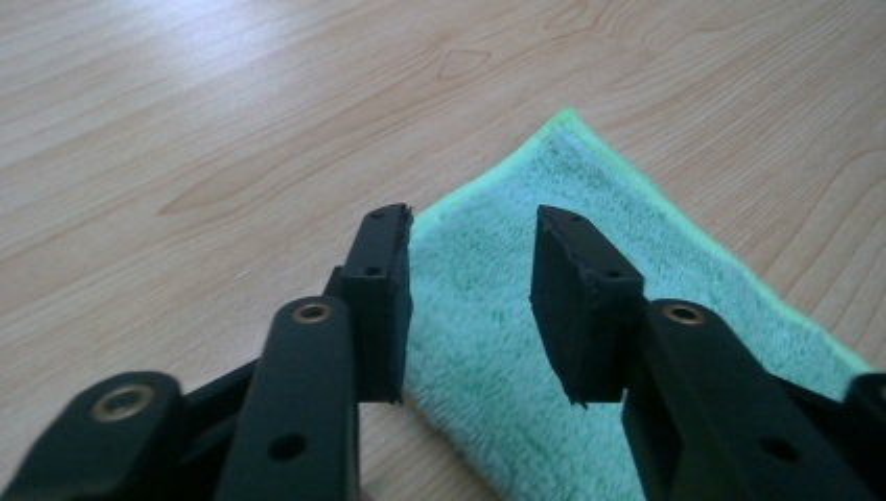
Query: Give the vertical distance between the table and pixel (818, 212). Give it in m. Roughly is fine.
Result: 0.00
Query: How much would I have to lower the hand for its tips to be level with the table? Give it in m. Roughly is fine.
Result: 0.05
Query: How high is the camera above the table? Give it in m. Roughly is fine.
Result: 0.15
